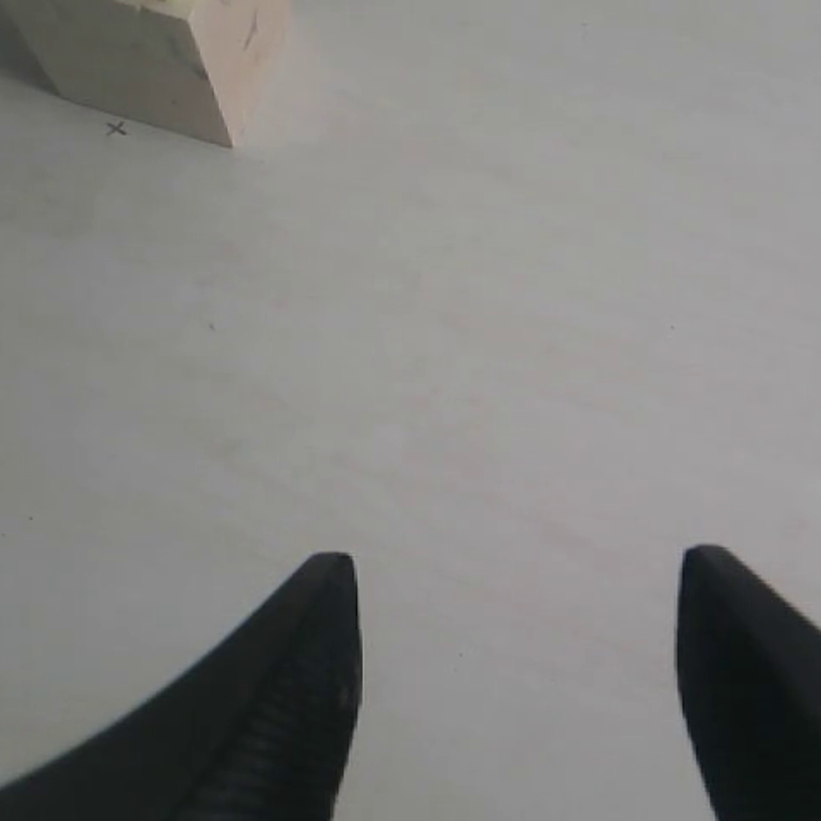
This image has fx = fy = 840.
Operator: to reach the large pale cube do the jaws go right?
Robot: no
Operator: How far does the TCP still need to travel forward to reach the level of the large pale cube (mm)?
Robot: around 254 mm
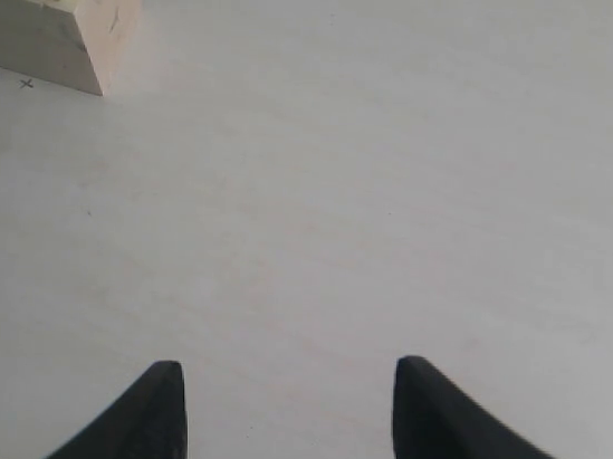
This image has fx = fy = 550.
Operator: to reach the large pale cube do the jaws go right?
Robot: no
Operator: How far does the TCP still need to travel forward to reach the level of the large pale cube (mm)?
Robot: around 253 mm
